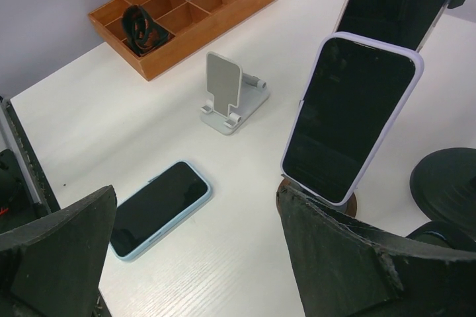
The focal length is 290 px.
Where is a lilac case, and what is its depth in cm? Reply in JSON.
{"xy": [352, 117], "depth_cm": 23.5}
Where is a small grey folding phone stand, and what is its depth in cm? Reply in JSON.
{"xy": [229, 92], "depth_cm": 40.8}
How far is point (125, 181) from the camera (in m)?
0.429
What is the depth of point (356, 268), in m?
0.076
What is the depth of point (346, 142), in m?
0.247
